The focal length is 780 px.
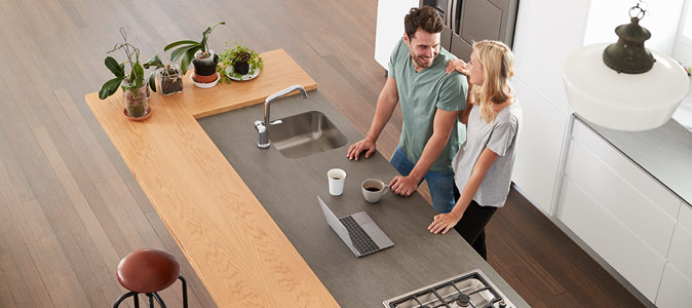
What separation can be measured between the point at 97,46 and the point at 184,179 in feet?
10.6

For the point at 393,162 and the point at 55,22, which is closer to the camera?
the point at 393,162

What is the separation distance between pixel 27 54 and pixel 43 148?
1.35 m

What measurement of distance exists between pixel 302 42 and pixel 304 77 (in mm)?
2308

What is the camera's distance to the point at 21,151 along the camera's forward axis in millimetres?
5098

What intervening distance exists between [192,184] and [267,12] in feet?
12.3

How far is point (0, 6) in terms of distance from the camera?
6797 millimetres

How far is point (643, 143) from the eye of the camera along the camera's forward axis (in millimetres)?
3887

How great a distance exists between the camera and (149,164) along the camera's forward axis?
3559 mm

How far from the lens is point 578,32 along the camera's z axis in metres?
3.89

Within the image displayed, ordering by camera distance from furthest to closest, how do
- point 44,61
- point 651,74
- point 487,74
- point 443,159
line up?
point 44,61 > point 443,159 > point 487,74 > point 651,74

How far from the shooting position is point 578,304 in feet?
13.4

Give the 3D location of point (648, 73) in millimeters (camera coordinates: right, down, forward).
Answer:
(651, -173, 1673)

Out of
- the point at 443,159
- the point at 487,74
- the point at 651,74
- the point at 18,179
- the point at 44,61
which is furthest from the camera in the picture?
the point at 44,61

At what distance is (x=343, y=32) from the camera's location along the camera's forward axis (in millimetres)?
6668

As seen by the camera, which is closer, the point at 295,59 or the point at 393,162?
the point at 393,162

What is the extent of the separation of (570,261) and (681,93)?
288 centimetres

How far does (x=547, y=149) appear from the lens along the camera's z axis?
4.38m

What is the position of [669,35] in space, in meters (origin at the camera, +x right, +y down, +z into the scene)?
(1.70, -0.62, 4.09)

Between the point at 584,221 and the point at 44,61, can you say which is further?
the point at 44,61

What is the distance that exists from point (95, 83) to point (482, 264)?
3.77 meters

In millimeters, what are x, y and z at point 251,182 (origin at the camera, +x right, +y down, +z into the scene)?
(-428, 127, 3506)

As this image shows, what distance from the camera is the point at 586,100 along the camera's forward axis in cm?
167
